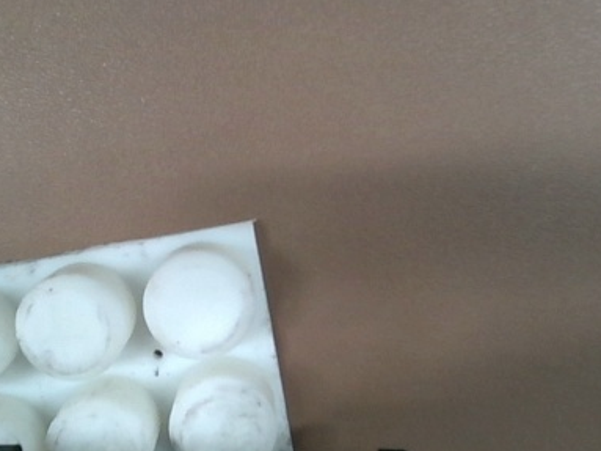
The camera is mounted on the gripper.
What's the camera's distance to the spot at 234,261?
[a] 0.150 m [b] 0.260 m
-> a
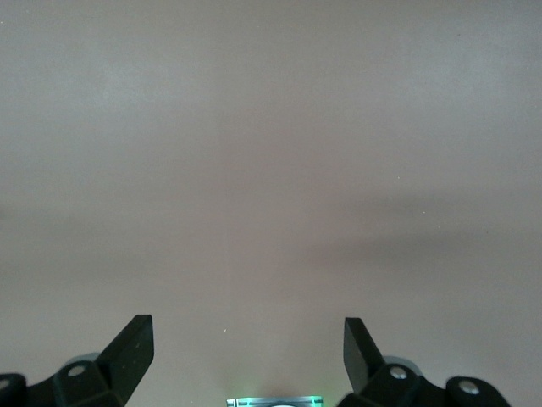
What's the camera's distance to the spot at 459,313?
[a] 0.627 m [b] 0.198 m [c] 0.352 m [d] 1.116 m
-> a
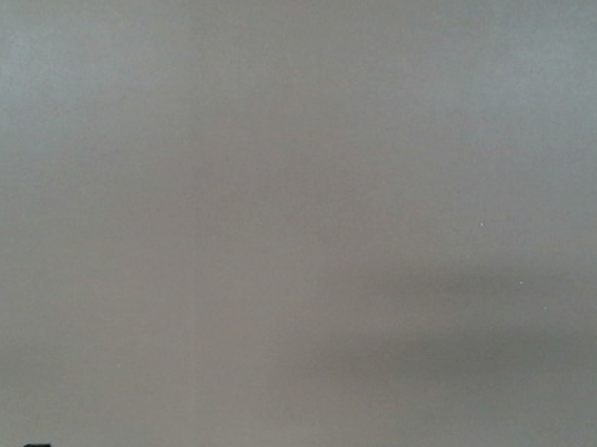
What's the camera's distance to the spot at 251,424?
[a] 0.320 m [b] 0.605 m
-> b
